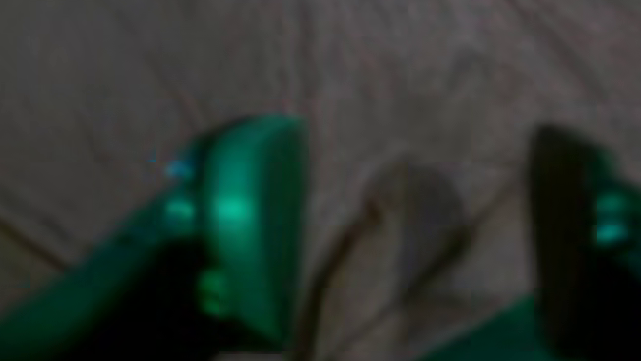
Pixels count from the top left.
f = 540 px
the depth at the point at x=338, y=296? -> 8.7 inches.
From the camera, how far is the point at x=453, y=288? -> 8.4 inches.
Which of the two, the point at x=28, y=129 or the point at x=542, y=107, is further from the camera? -> The point at x=28, y=129.
How far is it from the point at x=28, y=129 over to the point at x=60, y=55? -> 1.5 inches.
Compute the depth of the point at x=594, y=108 in camera coordinates. -> 7.5 inches.
Give me the depth of the point at x=60, y=55. -> 10.2 inches.
